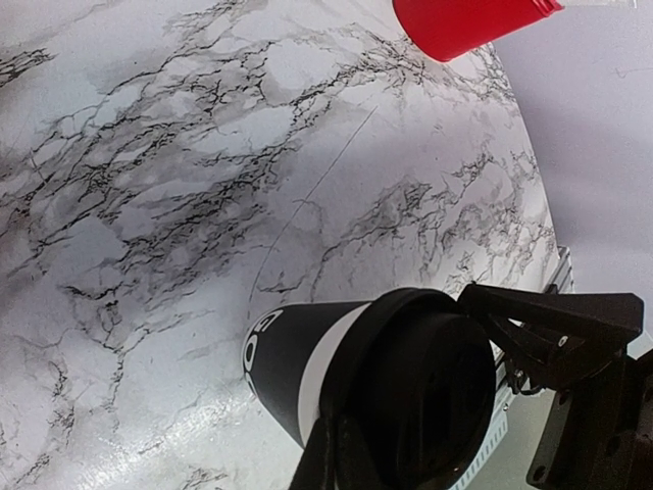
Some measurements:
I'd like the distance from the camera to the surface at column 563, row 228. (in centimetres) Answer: 53.6 cm
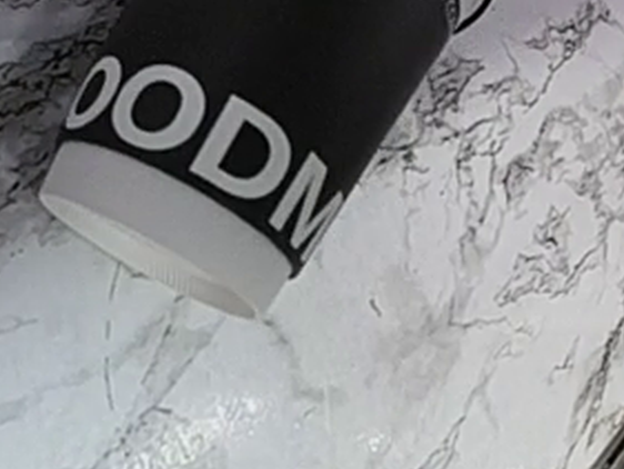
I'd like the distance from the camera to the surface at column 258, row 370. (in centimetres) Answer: 23.0 cm
